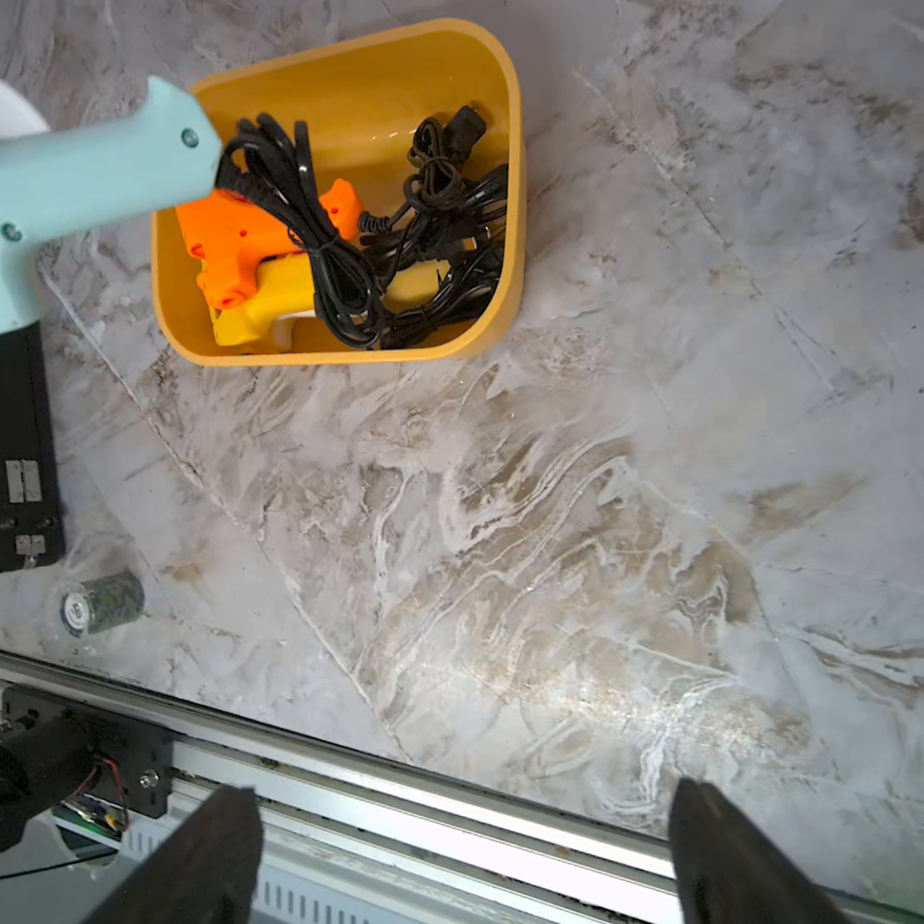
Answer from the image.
Should the gripper go up or down in the onboard camera view so it's aimed squarely at the orange gun located at (232,235)?

up

Let me know the depth of the orange gun located at (232,235). No need to be exact. Write numbers in words.

thirty-three centimetres

Compared with the jaws, is the orange gun located at (232,235) on the left or the right?

left

